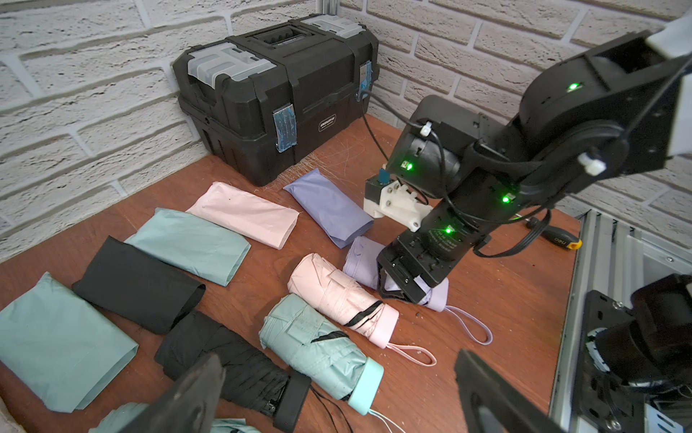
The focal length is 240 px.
Input: how much further back is the point at (332, 242) compared to the point at (472, 340)
(in mm) A rough figure will do.
Output: 80
Input: Tell me the distance from the viewpoint to the point at (568, 288). (in mm) A rough figure will do.
Output: 412
Input: Depth reading at the point at (292, 157), in mm? A rough figure will do.
Output: 517
Input: Camera distance of the point at (513, 344), in mm? A rough figure will do.
Output: 350
Input: Of the two, the point at (350, 35) and the point at (265, 127), which is closest to the camera?
Output: point at (265, 127)
Input: what is distance between the point at (292, 157) and the point at (332, 242)
(in mm) A rough figure will do.
Output: 205
